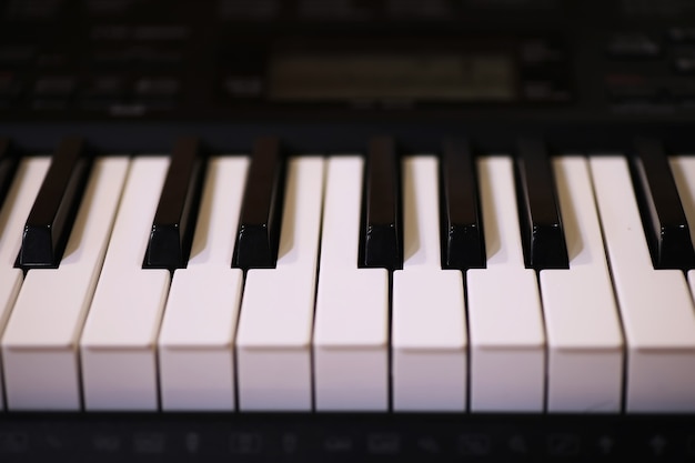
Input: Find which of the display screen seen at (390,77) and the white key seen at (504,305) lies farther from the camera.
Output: the display screen
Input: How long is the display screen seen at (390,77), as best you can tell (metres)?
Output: 0.094 metres
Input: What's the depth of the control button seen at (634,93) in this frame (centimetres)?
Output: 58.6 centimetres
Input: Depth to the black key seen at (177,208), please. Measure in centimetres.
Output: 54.8 centimetres
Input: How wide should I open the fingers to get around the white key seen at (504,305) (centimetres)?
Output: 2.3 centimetres
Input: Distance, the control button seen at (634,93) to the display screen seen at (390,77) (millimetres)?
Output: 94 millimetres
